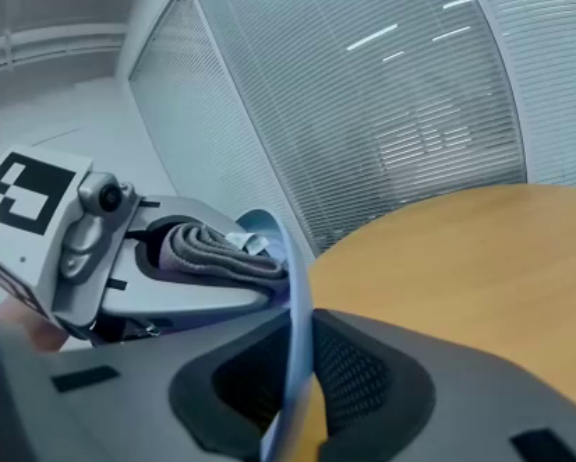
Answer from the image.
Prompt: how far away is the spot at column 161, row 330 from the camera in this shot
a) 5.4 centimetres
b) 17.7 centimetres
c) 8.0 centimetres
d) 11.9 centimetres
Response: d

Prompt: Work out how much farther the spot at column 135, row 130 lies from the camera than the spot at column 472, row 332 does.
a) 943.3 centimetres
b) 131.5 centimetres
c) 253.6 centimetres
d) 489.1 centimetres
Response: b

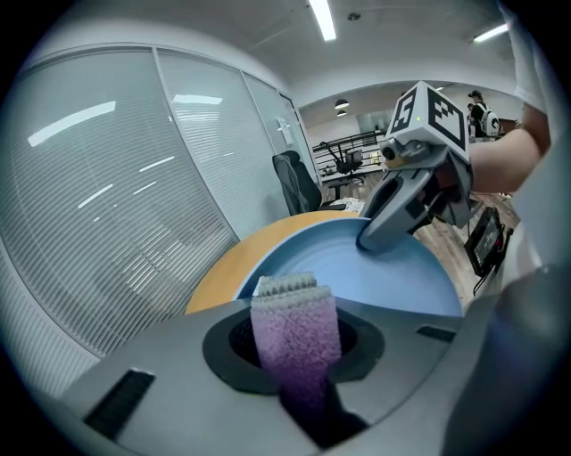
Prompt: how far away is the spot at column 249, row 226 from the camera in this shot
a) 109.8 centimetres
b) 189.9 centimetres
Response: a

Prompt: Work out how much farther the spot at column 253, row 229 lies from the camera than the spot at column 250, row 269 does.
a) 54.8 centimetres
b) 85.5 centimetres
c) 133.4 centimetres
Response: a

